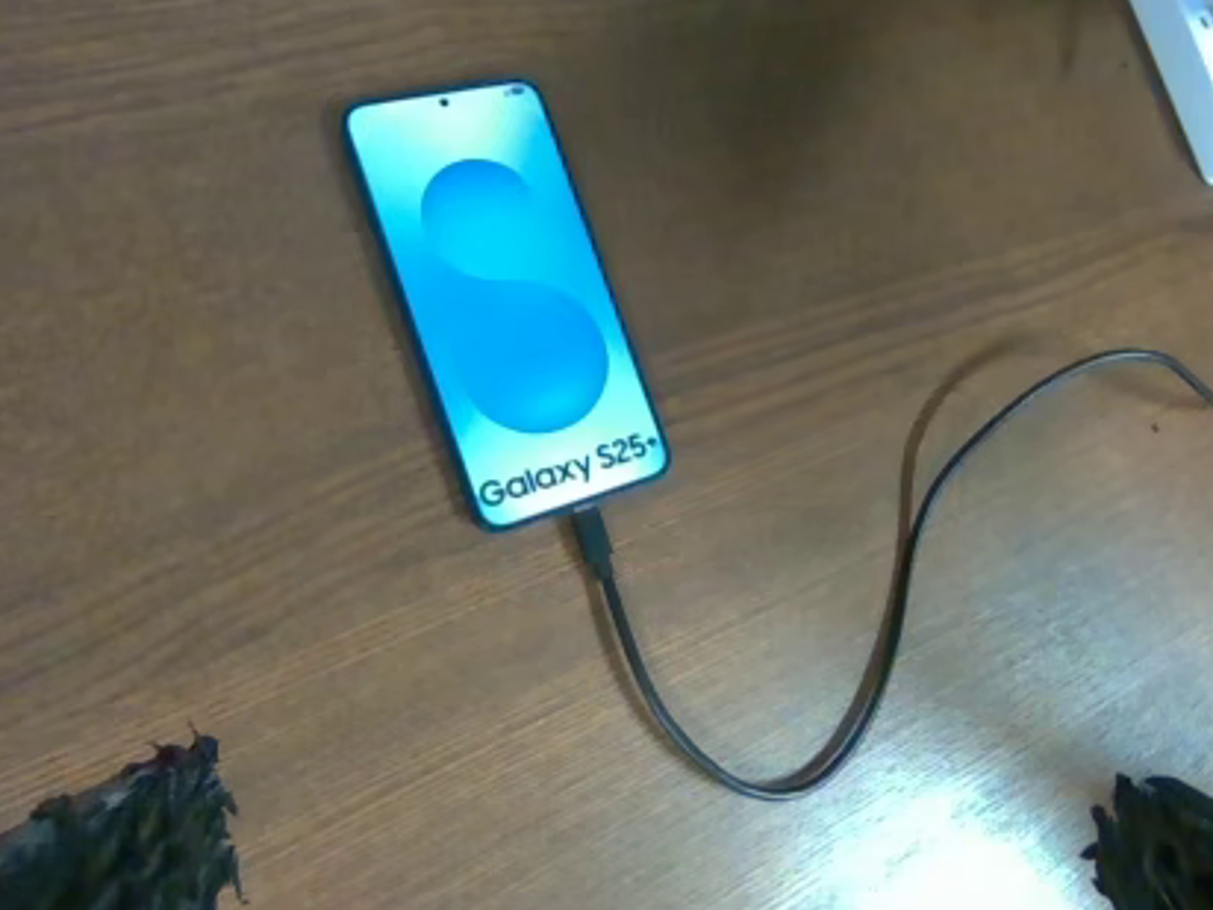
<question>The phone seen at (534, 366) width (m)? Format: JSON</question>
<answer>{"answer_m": 0.07}</answer>
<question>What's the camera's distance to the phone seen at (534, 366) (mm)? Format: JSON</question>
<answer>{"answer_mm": 344}</answer>
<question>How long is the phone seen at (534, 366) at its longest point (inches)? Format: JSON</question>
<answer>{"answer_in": 6}</answer>
